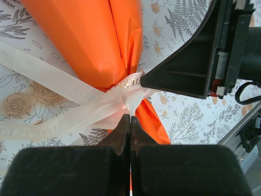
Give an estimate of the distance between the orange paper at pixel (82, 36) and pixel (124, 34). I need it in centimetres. About 5.2 centimetres, straight-line.
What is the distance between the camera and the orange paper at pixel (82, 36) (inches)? 6.4 inches from the camera.
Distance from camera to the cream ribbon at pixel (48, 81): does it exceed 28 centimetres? no
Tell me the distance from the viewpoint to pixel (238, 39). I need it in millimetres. 145 millimetres.
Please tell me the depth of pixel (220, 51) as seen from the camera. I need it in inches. About 6.2 inches.
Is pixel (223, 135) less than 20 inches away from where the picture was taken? yes
